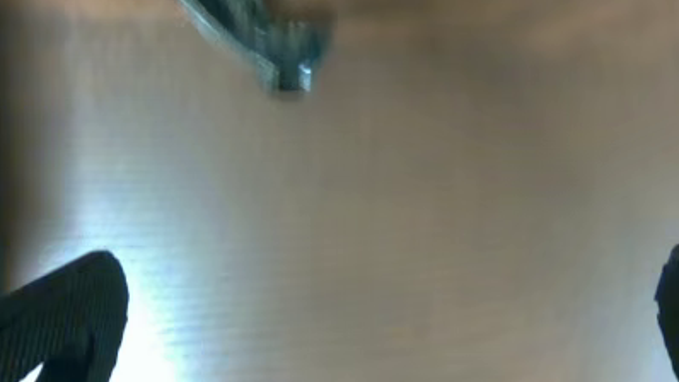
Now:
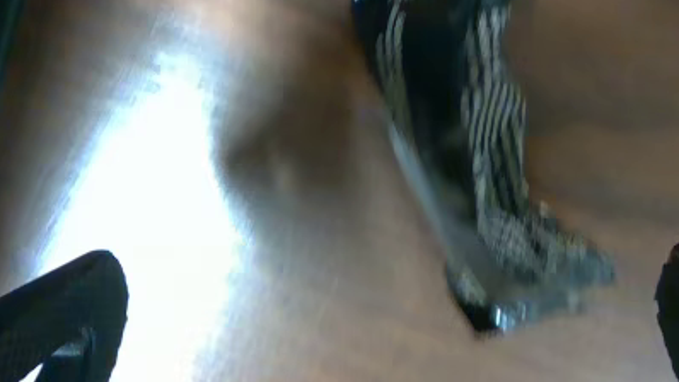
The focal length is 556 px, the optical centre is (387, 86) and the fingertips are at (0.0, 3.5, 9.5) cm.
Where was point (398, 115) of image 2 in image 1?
[187, 1]
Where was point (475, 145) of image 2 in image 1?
out of view
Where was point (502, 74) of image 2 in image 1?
out of view
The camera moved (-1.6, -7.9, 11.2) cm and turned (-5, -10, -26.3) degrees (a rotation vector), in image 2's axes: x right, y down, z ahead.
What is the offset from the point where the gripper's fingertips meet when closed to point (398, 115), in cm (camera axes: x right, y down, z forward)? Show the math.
Same point in image 1: (187, 1)
Lens distortion: small
With the camera's turn undone = (187, 1) rotated by (5, 10, 26.3) degrees = (352, -101)
Parallax in y = -101 − 115 = -216 px
Pixels from centre = -101 − 86 = -187 px
Depth = (focal length × move down − pixels from centre × move ahead) / parallax = (556 × (-7.9) − (-187) × 11.2) / (-216) = (-4392.4 − (-2094.4)) / (-216) = -2298 / (-216) = 10.6 cm
Right of the camera = (x − centre x) × depth / focal length = (398 − 387) × 10.6 / 556 = 0.2 cm
Down from the camera = (y − centre y) × depth / focal length = (115 − 86) × 10.6 / 556 = 0.6 cm
Offset = (right, down, depth) − fingertips = (0.2, 0.6, 10.6) − (0.0, 3.5, 9.5) = (0.2, -2.9, 1.1) cm
Would closing now pinch that exact spot? no
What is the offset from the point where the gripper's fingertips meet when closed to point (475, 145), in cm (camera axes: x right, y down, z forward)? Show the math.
Same point in image 1: out of view, so can't triangulate
Depth by eye ≈ 10.0 cm
Right of the camera = (x − centre x) × depth / focal length = (475 − 387) × 10.0 / 556 = 1.6 cm
Down from the camera = (y − centre y) × depth / focal length = (145 − 86) × 10.0 / 556 = 1.1 cm
Offset = (right, down, depth) − fingertips = (1.6, 1.1, 10.0) − (0.0, 3.5, 9.5) = (1.6, -2.4, 0.5) cm
Would closing now pinch that exact spot? no
